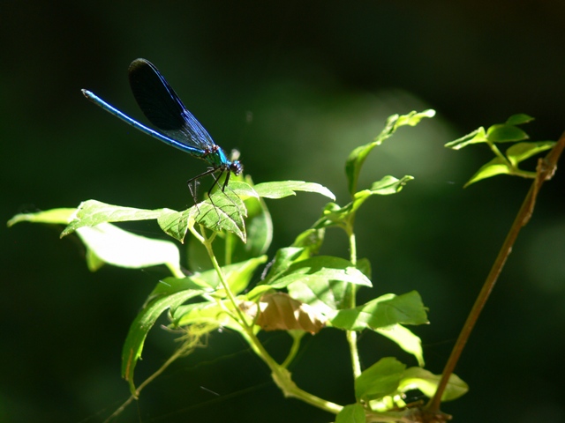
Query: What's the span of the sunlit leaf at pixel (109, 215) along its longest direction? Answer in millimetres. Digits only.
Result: 28
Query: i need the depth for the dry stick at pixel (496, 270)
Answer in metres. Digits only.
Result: 0.235
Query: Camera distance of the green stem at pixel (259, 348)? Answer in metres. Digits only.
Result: 0.244
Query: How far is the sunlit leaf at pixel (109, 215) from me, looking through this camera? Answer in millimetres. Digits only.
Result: 216
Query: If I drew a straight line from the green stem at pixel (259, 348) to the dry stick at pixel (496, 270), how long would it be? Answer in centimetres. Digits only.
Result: 6.8
